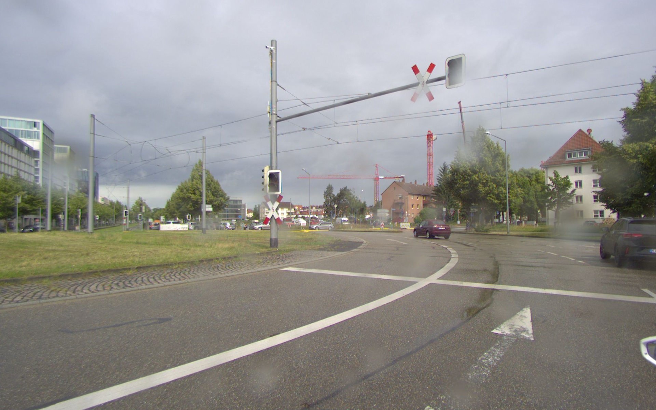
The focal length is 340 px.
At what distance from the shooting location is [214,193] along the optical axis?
250 feet

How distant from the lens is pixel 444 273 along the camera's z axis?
8661 mm

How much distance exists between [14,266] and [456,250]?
567 inches

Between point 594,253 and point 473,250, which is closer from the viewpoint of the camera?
point 594,253

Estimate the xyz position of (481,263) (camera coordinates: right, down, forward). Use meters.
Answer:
(4.70, 1.68, 10.49)

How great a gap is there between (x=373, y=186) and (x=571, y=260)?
121 ft

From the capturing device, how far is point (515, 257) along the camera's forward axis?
12.3m

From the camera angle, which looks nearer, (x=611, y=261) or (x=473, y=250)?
(x=611, y=261)

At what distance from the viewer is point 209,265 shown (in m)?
9.11

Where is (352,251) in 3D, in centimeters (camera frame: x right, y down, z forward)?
(88, 172, 1366)

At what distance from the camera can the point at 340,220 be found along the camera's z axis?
223 feet

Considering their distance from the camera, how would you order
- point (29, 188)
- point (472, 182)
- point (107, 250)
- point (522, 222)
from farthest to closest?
point (29, 188)
point (522, 222)
point (472, 182)
point (107, 250)

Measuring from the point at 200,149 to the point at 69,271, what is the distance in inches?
992

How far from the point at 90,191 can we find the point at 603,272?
29.3 meters

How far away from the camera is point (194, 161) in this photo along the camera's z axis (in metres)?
75.3

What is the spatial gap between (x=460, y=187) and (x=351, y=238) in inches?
1044

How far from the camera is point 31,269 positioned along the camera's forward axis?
7652 mm

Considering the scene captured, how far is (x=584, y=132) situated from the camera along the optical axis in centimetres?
6606

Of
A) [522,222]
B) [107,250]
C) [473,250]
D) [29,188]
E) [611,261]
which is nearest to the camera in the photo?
[611,261]

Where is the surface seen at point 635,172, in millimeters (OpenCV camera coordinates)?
(21426, -2354, 23626)

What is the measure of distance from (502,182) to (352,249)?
101 feet

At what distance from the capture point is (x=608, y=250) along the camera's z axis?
1016 centimetres

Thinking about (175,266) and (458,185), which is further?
(458,185)
